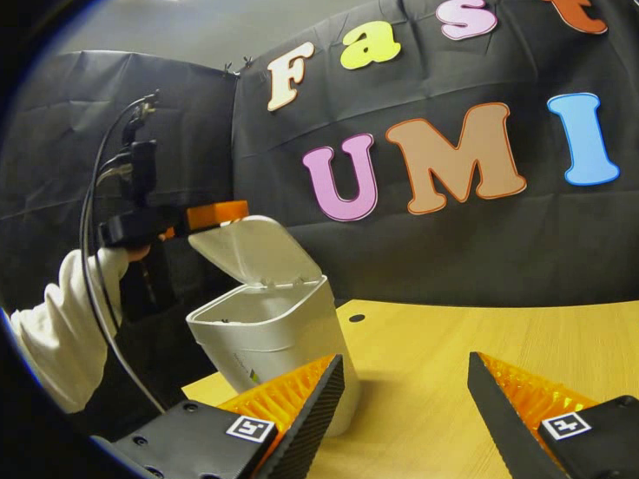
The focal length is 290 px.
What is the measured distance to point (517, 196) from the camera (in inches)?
23.52

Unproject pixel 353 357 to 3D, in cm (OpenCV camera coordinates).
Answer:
(6.9, 31.7, 63.0)

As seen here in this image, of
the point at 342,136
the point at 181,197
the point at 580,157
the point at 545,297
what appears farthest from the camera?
the point at 181,197

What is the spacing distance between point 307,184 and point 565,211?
2.822 ft

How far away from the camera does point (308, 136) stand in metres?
1.025

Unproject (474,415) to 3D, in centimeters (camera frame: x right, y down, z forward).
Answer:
(22.2, 32.0, 32.1)

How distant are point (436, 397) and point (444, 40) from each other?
107.2 cm

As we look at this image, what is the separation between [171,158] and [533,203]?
1329mm

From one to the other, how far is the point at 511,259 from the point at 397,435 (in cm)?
59.0

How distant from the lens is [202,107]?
1.183 meters

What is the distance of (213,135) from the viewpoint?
1.239m

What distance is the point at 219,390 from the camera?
60.0 centimetres

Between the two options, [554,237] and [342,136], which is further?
[342,136]

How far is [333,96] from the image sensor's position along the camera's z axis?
92.7 cm

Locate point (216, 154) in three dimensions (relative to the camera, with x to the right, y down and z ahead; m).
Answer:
(-0.517, -0.456, 1.260)

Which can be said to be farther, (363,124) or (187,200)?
(187,200)

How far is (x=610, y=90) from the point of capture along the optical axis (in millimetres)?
339

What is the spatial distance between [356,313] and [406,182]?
49.6 cm

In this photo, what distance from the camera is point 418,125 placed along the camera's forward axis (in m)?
0.742

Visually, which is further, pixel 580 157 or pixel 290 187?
pixel 290 187

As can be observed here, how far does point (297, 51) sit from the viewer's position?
102.7cm

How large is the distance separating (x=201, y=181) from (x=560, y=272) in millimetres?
1393

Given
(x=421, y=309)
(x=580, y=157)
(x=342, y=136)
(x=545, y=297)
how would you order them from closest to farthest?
(x=580, y=157) → (x=545, y=297) → (x=421, y=309) → (x=342, y=136)
